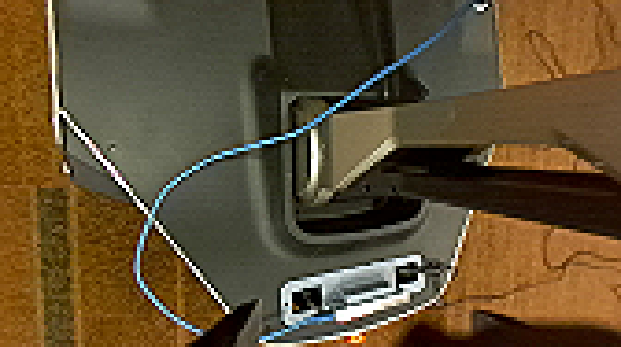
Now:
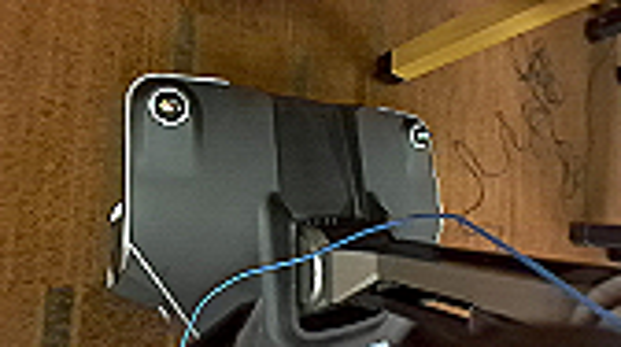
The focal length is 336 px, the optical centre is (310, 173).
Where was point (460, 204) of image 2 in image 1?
hidden
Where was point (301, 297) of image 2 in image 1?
[297, 189]
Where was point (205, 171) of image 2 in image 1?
[161, 20]
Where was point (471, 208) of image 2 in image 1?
hidden
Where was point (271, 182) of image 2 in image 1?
[261, 44]
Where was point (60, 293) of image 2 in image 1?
[51, 194]
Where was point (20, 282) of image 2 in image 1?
[6, 181]
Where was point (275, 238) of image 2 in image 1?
[262, 112]
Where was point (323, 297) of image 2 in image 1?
[323, 185]
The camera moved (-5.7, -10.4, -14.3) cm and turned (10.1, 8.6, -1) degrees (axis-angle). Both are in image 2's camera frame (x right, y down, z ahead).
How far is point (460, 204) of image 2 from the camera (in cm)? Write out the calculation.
In image 1: hidden, so can't triangulate
Depth by eye ≈ 130.7 cm
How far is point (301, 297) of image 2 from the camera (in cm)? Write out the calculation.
In image 1: (297, 189)
Lens distortion: small
Corrected for the turn = (297, 189) rotated by (-10.1, -8.6, 1) degrees = (244, 250)
Shift in x = 244 - 301 = -57 px
Pixels from centre = 244 - 310 = -66 px
Depth = (focal length · move right - pixels from centre · move ahead) / shift = (336 · (-5.7) - (-66) · (-14.3)) / (-57) = (-1915.2 - 943.8) / (-57) = -2859 / (-57) = 50.2 cm
